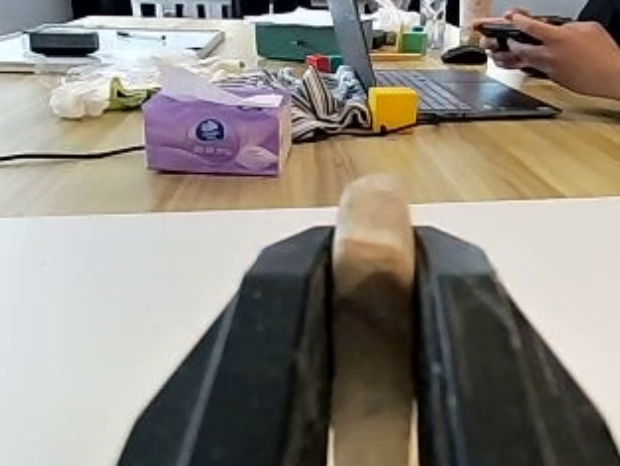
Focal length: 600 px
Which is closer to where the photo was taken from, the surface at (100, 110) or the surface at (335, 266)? That's the surface at (335, 266).
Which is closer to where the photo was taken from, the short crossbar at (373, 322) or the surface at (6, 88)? That's the short crossbar at (373, 322).
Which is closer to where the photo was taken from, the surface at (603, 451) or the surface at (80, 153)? That's the surface at (603, 451).
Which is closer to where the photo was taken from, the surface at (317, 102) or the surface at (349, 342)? That's the surface at (349, 342).
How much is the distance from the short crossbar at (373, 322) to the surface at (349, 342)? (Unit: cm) About 0.5 cm.
